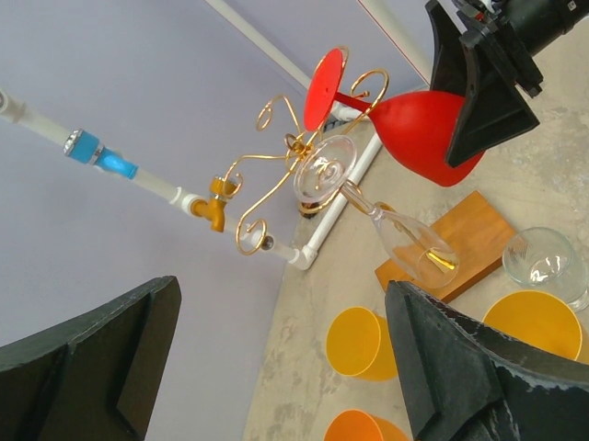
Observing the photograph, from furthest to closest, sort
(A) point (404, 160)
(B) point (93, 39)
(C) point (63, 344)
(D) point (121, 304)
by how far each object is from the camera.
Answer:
(B) point (93, 39)
(A) point (404, 160)
(D) point (121, 304)
(C) point (63, 344)

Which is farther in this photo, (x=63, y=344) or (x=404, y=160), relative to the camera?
(x=404, y=160)

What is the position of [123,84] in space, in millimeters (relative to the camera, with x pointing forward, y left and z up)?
(716, 307, 244)

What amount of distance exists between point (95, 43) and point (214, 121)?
0.25 meters

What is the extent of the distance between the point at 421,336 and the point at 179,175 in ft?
2.35

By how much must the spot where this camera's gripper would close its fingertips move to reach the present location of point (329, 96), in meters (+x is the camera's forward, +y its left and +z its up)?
(0.192, -0.035, 0.132)

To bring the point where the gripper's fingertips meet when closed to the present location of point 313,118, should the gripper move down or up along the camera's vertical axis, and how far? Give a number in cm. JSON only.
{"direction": "up", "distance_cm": 11.8}

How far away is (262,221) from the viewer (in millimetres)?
852

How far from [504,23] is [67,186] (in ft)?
2.07

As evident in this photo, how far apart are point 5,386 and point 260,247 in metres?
0.67

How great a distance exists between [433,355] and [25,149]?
0.69 meters

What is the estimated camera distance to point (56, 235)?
0.62m

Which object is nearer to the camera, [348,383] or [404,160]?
[404,160]

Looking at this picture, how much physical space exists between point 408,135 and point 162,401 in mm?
597

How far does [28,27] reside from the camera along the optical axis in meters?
0.63

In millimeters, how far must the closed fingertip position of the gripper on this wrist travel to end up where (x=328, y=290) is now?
635

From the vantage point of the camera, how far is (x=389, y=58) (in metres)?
0.86

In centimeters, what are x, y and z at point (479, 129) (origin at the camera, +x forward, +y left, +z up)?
(33.8, -16.1, 7.9)

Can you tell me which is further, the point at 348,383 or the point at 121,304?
the point at 348,383

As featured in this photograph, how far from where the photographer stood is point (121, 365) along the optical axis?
103mm

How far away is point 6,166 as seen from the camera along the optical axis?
58.6 cm

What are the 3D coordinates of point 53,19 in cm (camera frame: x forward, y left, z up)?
(65.2, 39.4, 32.9)

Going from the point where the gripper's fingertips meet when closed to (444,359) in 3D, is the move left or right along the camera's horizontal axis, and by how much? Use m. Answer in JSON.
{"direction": "right", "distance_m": 0.040}

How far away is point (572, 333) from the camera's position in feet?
1.13

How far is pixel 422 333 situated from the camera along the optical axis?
0.349 feet

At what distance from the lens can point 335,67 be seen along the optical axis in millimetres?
340

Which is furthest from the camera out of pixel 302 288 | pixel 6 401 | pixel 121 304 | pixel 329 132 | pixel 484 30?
pixel 329 132
